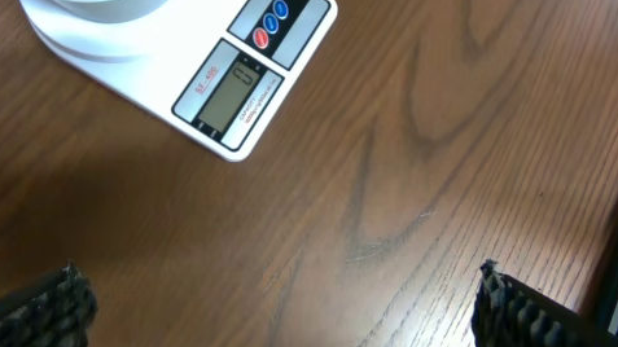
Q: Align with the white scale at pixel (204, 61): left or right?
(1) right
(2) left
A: 2
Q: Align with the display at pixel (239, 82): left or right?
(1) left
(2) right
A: 1
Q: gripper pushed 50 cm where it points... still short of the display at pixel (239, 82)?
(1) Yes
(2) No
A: 2
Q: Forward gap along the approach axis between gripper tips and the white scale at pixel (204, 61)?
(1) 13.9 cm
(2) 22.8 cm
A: 2
